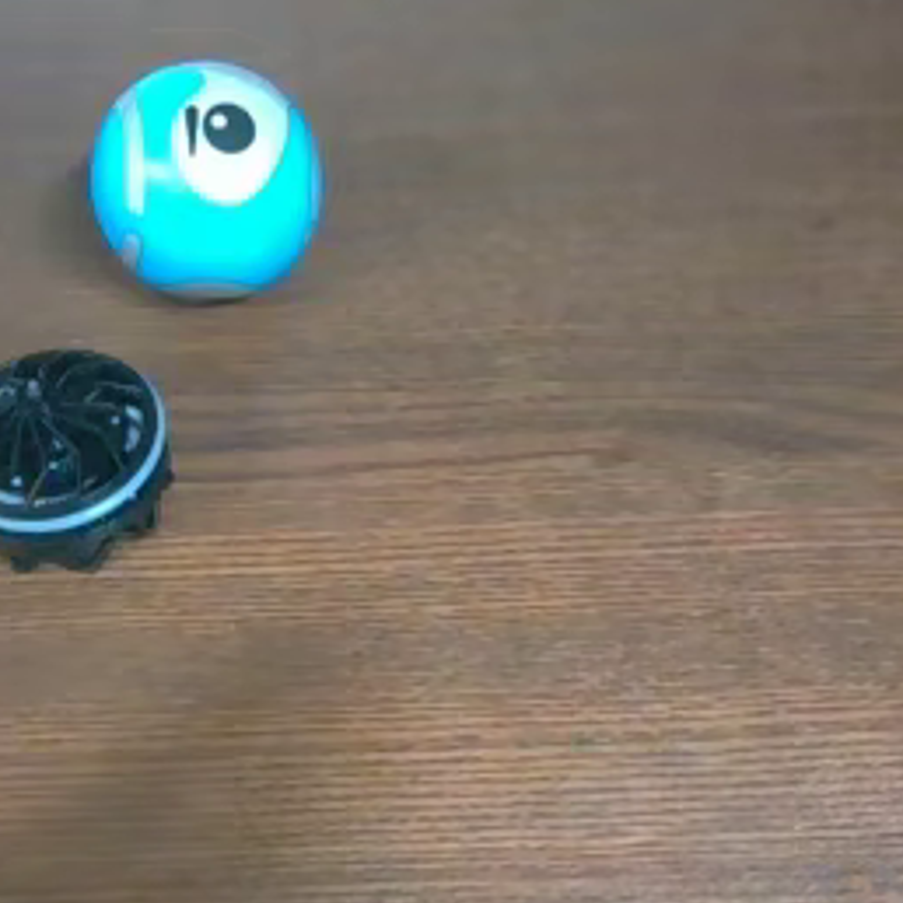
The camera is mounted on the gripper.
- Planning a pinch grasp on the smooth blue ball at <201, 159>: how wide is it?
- About 6 cm, judging by the image.
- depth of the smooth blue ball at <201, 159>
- Somewhere near 27 cm.
